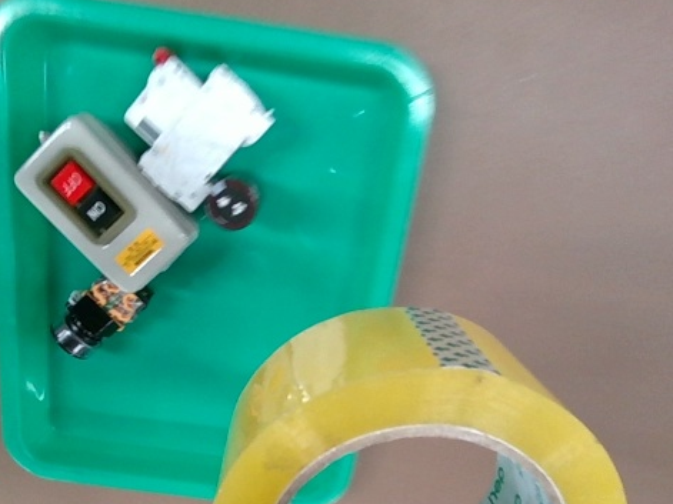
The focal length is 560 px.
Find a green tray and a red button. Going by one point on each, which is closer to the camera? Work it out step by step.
Green tray: pixel (135, 416), depth ≈ 43.6 cm
Red button: pixel (70, 182), depth ≈ 31.7 cm
Compare the depths: 31.7 < 43.6
Answer: red button
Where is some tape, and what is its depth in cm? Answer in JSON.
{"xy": [369, 377], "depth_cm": 12.6}
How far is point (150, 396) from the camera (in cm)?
42.9
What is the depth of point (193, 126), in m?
0.321
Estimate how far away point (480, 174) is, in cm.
36.3
